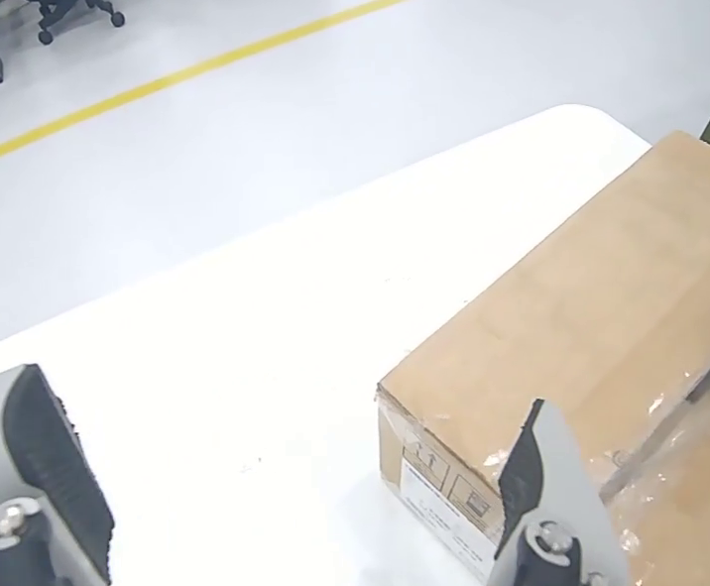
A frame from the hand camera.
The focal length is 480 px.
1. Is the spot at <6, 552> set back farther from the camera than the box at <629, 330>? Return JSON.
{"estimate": false}
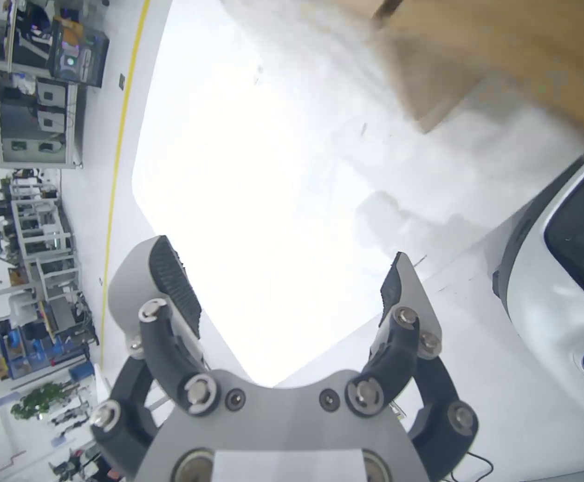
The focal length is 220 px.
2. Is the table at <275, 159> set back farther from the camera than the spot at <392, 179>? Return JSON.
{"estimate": true}
